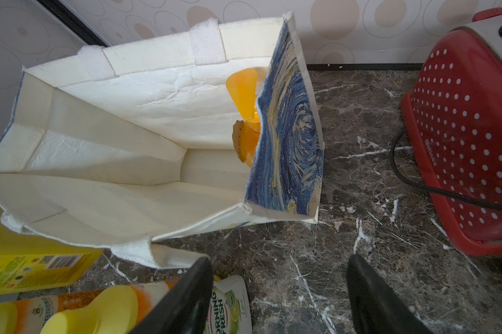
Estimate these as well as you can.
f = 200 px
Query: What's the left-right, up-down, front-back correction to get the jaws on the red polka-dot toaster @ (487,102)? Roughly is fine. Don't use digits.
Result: right by nine inches; up by one inch; forward by six inches
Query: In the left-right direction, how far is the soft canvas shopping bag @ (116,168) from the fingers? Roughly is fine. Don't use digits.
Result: left by eleven inches
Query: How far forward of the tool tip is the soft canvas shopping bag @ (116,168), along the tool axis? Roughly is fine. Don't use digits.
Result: nine inches
